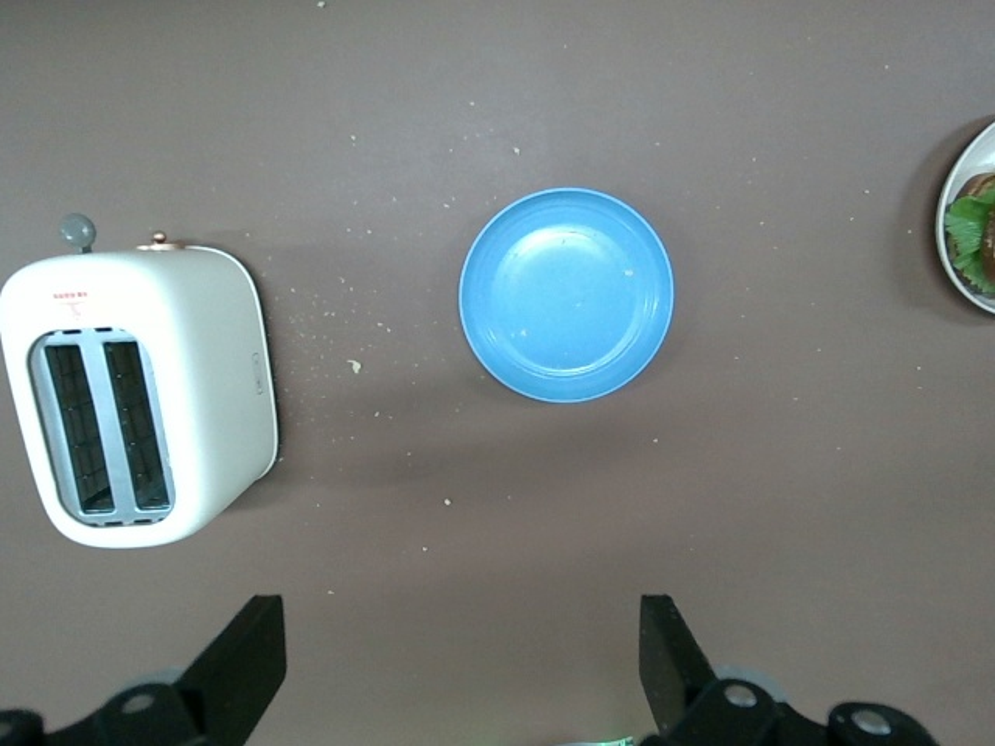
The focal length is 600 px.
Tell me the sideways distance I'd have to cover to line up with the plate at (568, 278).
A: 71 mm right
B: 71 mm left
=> A: 71 mm right
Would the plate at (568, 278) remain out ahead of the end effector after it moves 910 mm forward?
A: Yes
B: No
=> B: No
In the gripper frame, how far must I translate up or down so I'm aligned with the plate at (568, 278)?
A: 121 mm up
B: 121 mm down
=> A: 121 mm up
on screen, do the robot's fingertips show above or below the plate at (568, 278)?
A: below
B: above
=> A: below
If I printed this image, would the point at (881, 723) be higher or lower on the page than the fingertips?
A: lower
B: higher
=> A: lower
